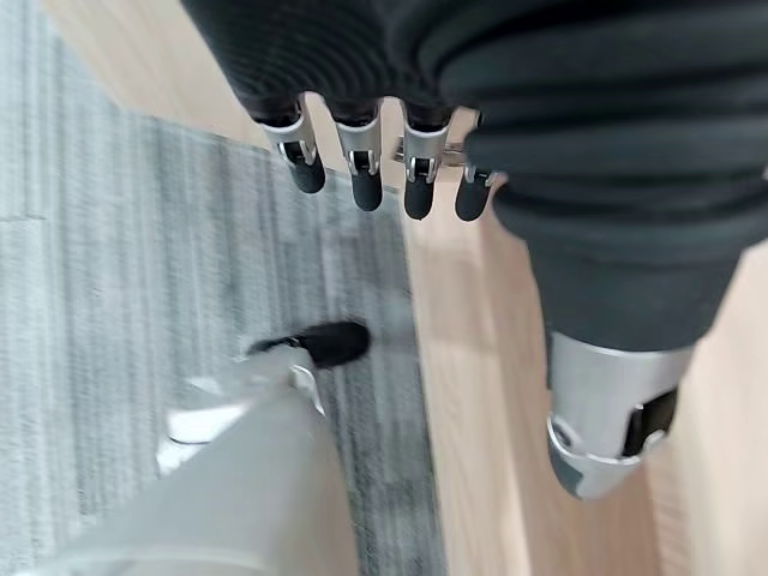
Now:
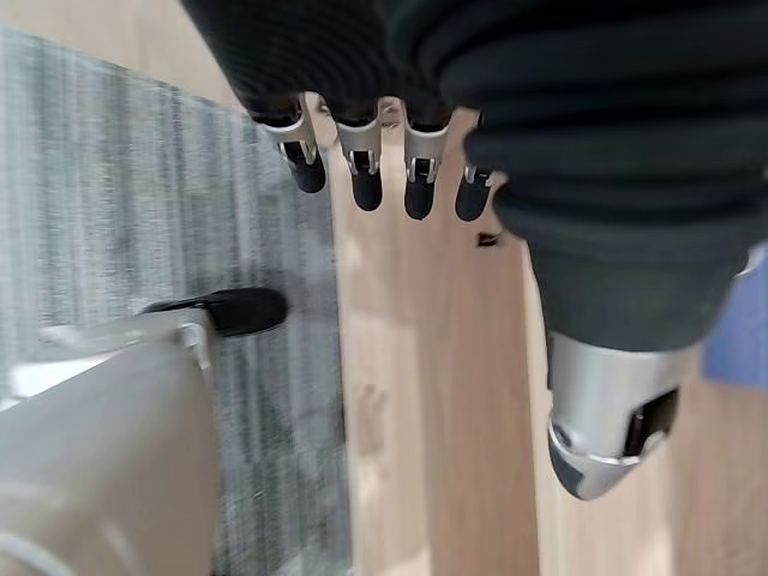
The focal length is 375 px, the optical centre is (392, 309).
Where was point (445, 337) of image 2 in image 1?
[528, 362]
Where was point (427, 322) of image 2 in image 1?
[509, 347]
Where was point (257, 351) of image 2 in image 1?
[345, 381]
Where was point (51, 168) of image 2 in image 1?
[169, 227]
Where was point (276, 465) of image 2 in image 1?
[367, 494]
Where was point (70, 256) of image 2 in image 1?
[186, 303]
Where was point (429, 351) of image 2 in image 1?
[512, 376]
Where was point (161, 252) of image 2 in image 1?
[260, 294]
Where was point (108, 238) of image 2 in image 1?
[218, 284]
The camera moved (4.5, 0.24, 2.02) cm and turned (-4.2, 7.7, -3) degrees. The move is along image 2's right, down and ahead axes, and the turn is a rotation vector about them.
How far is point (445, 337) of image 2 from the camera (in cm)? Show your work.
In image 1: (528, 362)
Lens distortion: small
Without the rotation = (528, 362) rotated by (4.2, -7.7, 3) degrees = (470, 338)
Shift in x = 470 - 445 = 25 px
Pixels from centre = 470 - 392 = 78 px
Depth = (focal length * move right - pixels from centre * move ahead) / shift = (375 * 4.5 - 78 * 2.02) / 25 = (1687.5 - 157.56) / 25 = 1529.94 / 25 = 61.2 cm
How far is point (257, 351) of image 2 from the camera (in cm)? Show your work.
In image 1: (345, 381)
Lens distortion: small
Without the rotation = (345, 381) rotated by (4.2, -7.7, 3) degrees = (290, 350)
Shift in x = 290 - 257 = 33 px
Pixels from centre = 290 - 392 = -102 px
Depth = (focal length * move right - pixels from centre * move ahead) / shift = (375 * 4.5 - (-102) * 2.02) / 33 = (1687.5 - (-206.04)) / 33 = 1893.54 / 33 = 57.4 cm
